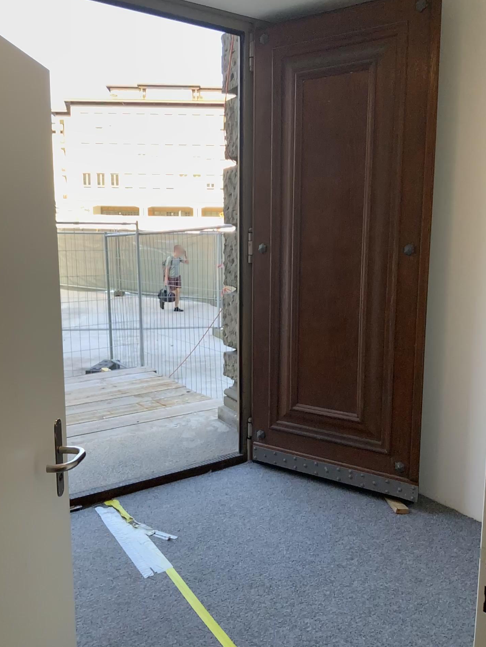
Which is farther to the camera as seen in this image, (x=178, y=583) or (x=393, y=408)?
(x=393, y=408)

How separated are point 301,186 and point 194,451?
2.02 metres

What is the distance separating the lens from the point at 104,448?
3.97m

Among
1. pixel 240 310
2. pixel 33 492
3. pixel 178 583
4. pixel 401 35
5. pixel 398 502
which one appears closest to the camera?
pixel 33 492

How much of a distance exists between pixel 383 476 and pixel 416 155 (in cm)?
189

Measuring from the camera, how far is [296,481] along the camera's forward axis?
3543 mm

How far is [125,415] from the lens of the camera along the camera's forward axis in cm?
477

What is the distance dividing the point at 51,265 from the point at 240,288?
2448 mm

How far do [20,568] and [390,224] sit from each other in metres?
2.52

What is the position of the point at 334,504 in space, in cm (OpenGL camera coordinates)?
(54, -107, -323)

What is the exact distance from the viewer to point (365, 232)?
316cm

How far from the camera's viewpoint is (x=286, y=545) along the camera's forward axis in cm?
282

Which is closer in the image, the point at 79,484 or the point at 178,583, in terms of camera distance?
the point at 178,583

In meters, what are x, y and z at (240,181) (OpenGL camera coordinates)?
(-0.02, 0.97, -3.69)

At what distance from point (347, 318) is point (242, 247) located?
2.95 feet

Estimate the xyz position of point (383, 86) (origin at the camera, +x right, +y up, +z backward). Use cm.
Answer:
(78, 131, -300)

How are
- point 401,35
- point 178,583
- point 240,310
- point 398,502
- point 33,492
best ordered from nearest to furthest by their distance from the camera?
1. point 33,492
2. point 178,583
3. point 401,35
4. point 398,502
5. point 240,310

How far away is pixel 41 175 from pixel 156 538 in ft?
7.05

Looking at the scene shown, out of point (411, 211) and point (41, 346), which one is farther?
point (411, 211)

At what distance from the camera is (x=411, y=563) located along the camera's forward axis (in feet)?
8.74

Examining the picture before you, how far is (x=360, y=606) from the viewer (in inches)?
92.8

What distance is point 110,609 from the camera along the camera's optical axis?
2332 mm

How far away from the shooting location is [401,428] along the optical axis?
10.5 ft
